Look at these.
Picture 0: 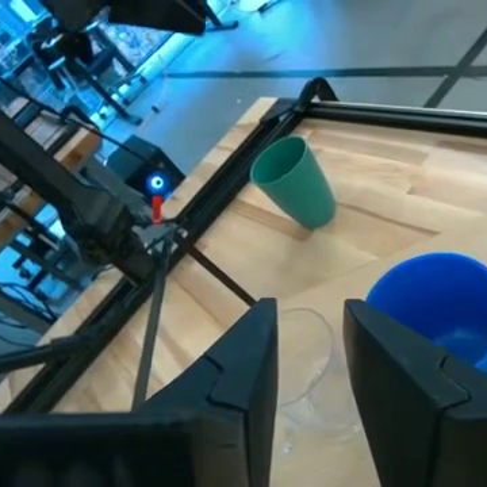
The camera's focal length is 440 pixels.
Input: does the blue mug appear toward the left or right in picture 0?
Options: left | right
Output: right
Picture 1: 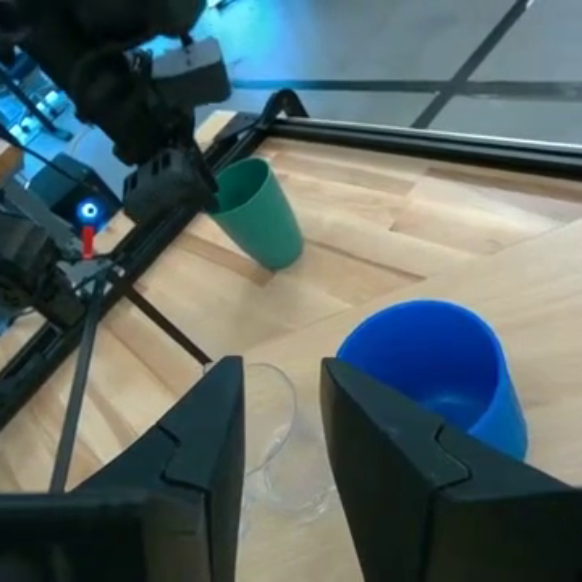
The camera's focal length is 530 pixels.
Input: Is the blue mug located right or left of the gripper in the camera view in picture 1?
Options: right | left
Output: right
